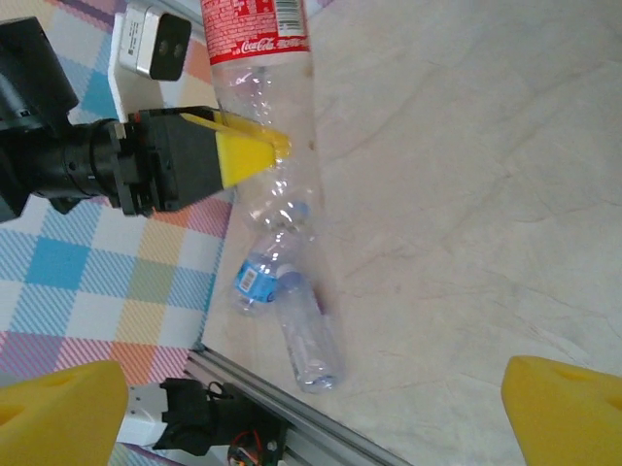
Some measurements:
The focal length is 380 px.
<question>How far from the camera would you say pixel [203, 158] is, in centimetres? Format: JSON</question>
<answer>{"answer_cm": 23.4}</answer>
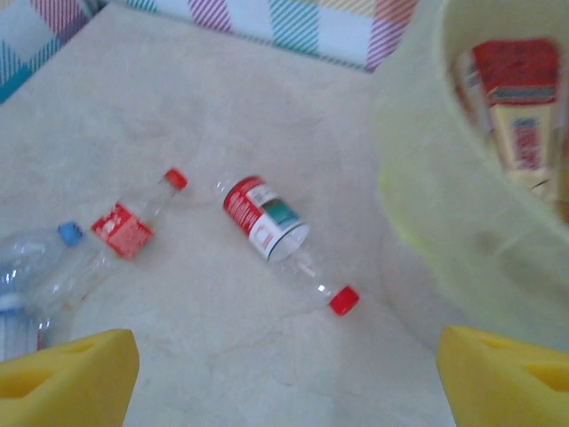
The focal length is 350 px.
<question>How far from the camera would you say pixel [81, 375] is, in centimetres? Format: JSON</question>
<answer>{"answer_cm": 6.9}</answer>
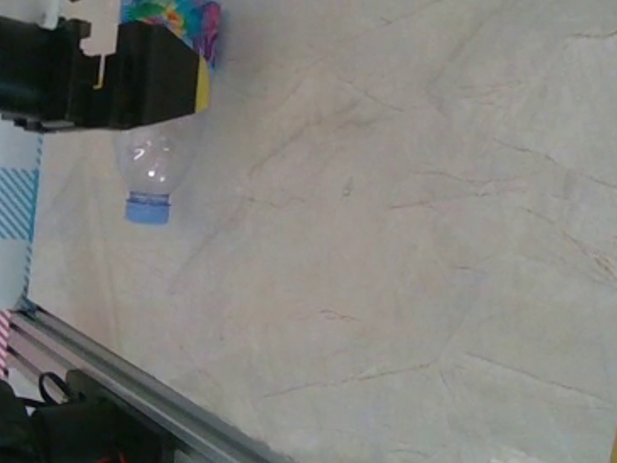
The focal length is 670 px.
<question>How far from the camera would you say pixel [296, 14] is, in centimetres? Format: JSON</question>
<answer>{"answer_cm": 41.0}</answer>
